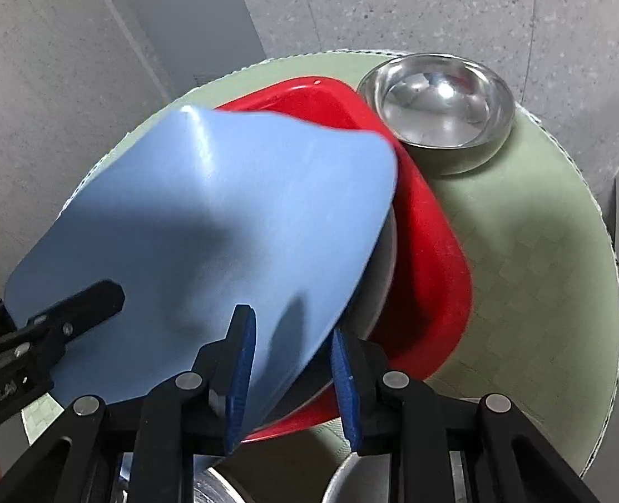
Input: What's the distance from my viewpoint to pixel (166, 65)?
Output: 1507 millimetres.
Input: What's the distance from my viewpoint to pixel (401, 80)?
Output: 261 millimetres.
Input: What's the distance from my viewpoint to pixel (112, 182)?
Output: 201 millimetres.
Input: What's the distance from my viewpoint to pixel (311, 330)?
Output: 125 millimetres.
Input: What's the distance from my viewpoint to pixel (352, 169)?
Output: 162 millimetres.
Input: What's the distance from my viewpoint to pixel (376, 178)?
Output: 150 millimetres.
